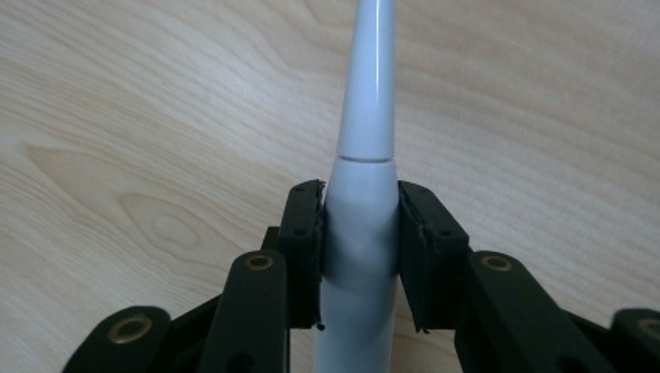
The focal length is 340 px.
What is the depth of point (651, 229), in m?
0.140
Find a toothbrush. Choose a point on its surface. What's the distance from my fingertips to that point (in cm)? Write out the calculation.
Where the fingertips would meet: at (356, 205), depth ≈ 11.2 cm
Toothbrush: at (358, 285), depth ≈ 8.8 cm
Ahead = object depth - fingertip depth = 8.8 - 11.2 = -2.4 cm
Right of the fingertips ≈ -0.1 cm
Down from the fingertips ≈ 1.9 cm
Straight-line distance = √(ahead² + right² + down²) = √((-2.4)² + (-0.1)² + 1.9²) = 3.1 cm
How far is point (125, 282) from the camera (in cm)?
15.8
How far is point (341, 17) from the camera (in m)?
0.159
